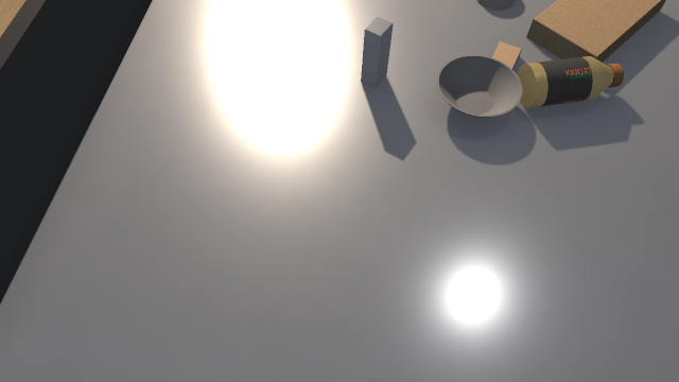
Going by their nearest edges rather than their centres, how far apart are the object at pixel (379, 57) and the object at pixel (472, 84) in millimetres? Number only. 68
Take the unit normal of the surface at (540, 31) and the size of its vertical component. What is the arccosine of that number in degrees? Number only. 89
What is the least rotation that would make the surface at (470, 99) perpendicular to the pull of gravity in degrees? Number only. 0
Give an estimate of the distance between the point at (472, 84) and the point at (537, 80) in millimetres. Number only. 87
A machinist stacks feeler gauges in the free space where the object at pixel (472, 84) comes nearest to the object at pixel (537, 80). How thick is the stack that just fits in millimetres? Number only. 8
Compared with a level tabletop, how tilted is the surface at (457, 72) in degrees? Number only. 47
